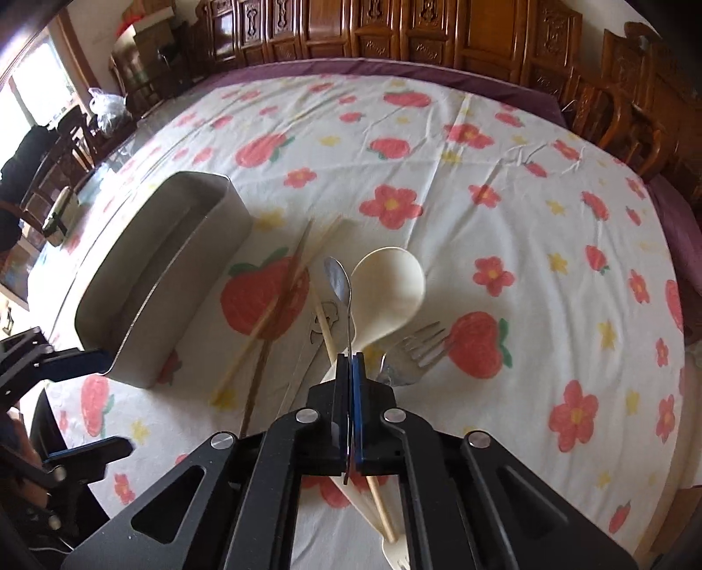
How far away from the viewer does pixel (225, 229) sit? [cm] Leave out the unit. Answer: 21.3
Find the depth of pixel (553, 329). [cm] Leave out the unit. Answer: 17.0
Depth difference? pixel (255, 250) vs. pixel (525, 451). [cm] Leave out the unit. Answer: 9.9
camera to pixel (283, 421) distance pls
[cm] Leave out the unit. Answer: 7.5
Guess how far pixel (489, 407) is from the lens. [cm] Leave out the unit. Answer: 15.5
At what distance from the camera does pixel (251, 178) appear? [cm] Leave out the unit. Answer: 28.6
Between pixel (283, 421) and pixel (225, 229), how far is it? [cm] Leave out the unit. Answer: 18.9
